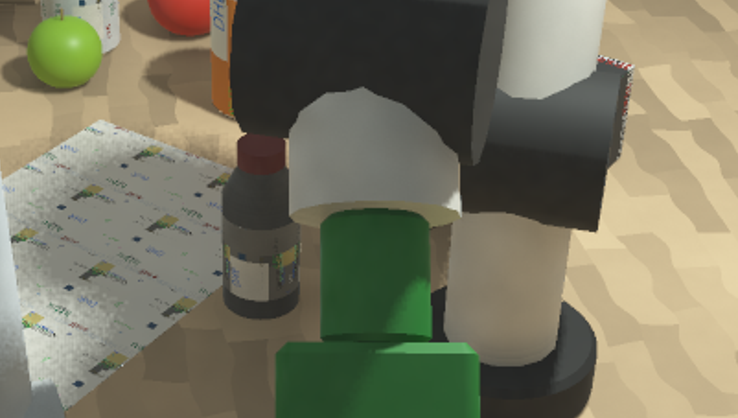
**Identify whichever of the bottle seen at x=260, y=232 and the spot at pixel x=59, y=179 lies farther from the camera. Return JSON.**
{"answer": "spot at pixel x=59, y=179"}

**quick check: the spot at pixel x=595, y=227 or the spot at pixel x=253, y=293 closer to cam? Return JSON.**
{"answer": "spot at pixel x=595, y=227"}

**Which is at less depth: the spot at pixel x=488, y=407 or the spot at pixel x=91, y=0? Return JSON.**
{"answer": "spot at pixel x=488, y=407"}

